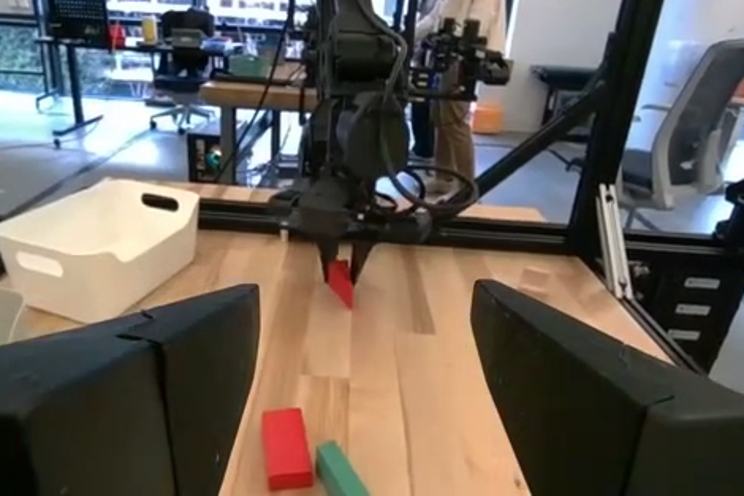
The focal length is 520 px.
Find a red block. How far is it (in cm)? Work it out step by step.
Position in the image: (284, 430)
Endpoints: (265, 452), (307, 446)
Span in pixels = sqrt((307 - 265)^2 + (452 - 446)^2) = 42 px
Real span: about 3.0 cm
Depth = focal length * real span / span in pixels = 520 * 3.0 / 42 = 37.1 cm
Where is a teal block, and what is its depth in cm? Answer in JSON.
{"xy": [342, 473], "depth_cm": 33.4}
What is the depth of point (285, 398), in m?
0.43
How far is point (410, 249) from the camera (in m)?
0.71
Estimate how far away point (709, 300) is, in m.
0.71
